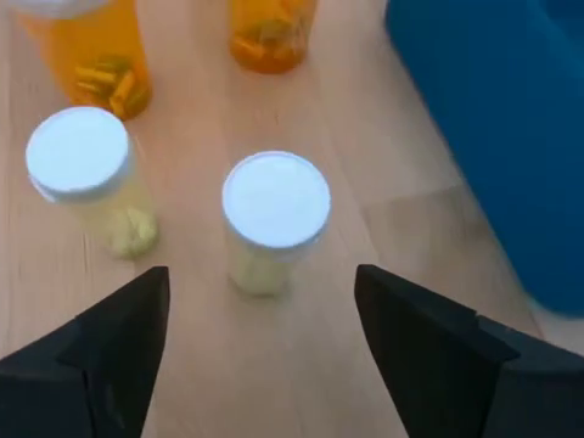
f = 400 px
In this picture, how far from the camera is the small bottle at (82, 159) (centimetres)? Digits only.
9.7
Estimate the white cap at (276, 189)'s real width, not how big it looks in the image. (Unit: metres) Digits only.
0.026
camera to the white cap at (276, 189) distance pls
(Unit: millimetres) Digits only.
96
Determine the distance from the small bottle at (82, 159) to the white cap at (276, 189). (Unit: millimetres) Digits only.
48
